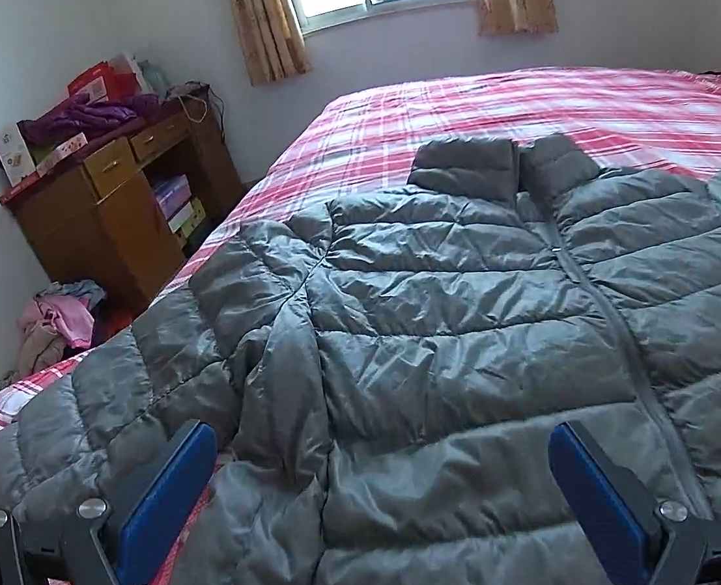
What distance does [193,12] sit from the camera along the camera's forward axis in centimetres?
170.1

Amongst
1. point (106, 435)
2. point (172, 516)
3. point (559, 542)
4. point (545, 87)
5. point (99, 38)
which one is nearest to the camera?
point (172, 516)

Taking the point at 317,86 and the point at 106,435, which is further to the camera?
the point at 317,86

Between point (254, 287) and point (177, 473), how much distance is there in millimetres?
193

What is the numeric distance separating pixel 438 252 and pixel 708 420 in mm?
216

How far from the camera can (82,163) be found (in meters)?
1.106

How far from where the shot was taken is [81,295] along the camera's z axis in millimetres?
1280

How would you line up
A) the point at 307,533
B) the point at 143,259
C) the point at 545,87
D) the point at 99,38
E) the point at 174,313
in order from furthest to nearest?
1. the point at 99,38
2. the point at 143,259
3. the point at 545,87
4. the point at 174,313
5. the point at 307,533

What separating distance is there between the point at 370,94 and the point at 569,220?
102.6 cm

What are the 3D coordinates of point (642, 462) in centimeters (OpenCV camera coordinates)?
(12.1, 7.3, 13.0)

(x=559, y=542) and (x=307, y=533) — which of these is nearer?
(x=559, y=542)

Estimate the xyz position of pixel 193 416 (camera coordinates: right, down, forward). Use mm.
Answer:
(-100, 72, 217)

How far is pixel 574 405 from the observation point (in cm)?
16.5

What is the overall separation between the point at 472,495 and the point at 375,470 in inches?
1.86

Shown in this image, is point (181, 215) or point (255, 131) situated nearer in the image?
point (181, 215)

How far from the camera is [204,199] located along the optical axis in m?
2.029

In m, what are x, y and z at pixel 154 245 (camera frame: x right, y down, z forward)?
(-0.847, -0.198, 1.493)

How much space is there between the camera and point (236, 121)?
2.104 m

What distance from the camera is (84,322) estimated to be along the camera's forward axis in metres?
1.229

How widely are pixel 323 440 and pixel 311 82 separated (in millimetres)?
2150

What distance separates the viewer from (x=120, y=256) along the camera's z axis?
131.3cm

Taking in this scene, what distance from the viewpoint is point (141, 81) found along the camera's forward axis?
5.791 feet

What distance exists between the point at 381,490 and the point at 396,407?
44 mm
